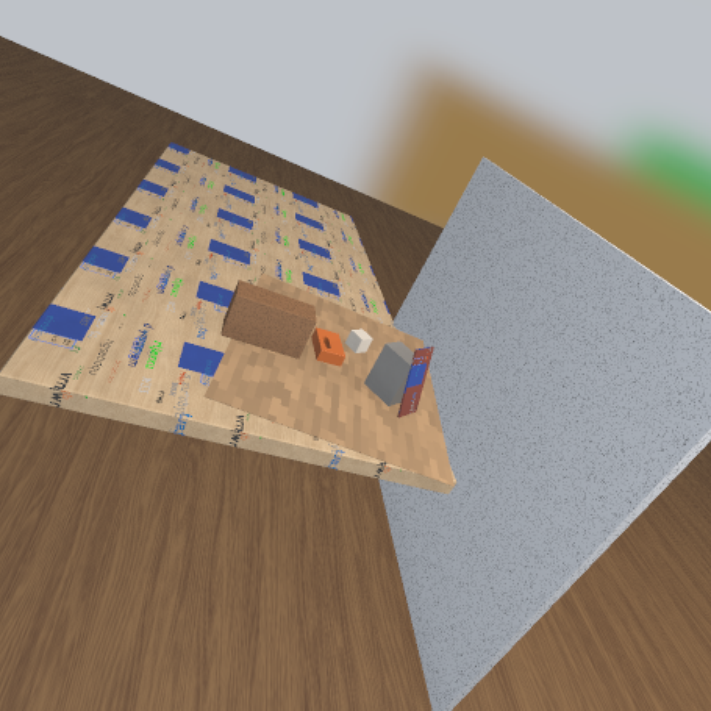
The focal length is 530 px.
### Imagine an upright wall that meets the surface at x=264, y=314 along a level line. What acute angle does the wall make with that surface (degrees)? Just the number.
1

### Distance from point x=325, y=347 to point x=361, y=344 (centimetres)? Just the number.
9.5

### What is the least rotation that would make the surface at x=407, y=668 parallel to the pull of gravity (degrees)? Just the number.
90

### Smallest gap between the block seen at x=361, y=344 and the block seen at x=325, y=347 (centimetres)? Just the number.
2.7

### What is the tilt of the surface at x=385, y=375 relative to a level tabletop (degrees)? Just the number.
90

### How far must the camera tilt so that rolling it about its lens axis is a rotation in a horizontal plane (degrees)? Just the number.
63

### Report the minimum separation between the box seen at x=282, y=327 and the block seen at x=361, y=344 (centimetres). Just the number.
10.7

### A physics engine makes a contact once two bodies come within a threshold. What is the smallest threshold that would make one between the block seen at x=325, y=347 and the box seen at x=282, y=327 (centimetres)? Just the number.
2.9

